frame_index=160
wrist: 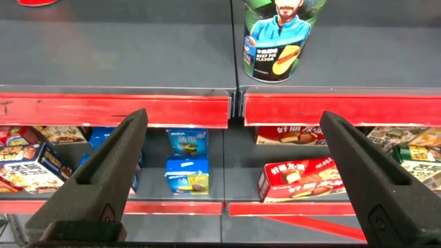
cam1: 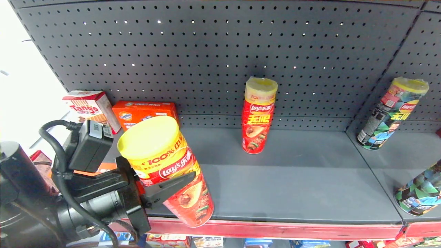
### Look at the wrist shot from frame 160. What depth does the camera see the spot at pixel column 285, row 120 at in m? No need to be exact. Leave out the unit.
0.27

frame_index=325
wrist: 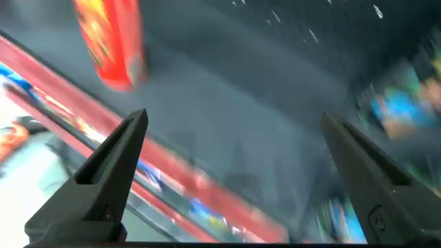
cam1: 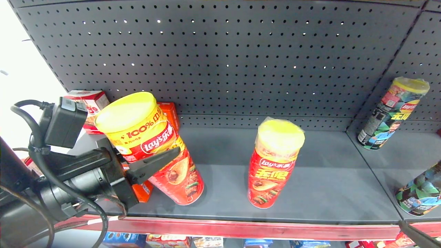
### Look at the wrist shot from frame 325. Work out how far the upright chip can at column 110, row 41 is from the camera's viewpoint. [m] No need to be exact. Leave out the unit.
0.26

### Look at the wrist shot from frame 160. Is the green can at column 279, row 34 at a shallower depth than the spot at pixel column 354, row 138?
No

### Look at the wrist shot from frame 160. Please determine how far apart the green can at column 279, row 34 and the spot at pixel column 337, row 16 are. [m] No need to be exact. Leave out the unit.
0.19

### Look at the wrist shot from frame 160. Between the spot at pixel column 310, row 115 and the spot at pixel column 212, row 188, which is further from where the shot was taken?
spot at pixel column 212, row 188

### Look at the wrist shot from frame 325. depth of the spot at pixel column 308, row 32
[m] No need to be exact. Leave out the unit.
0.40

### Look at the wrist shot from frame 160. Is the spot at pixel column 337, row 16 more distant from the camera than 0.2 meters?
Yes

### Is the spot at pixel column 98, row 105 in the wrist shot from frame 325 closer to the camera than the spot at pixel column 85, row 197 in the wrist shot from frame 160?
No

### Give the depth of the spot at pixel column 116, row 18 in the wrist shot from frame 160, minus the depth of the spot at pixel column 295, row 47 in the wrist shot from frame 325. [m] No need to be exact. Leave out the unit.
-0.08

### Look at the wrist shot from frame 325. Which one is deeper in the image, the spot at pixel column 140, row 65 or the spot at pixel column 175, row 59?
spot at pixel column 175, row 59

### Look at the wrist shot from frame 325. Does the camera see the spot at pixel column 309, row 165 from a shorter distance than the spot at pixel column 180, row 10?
Yes

